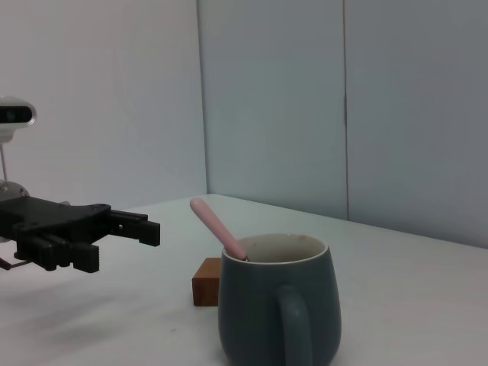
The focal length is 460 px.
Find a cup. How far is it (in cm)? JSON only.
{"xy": [278, 306], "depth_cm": 29.7}
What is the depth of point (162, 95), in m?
0.955
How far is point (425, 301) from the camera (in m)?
0.445
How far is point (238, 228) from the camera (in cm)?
74.9
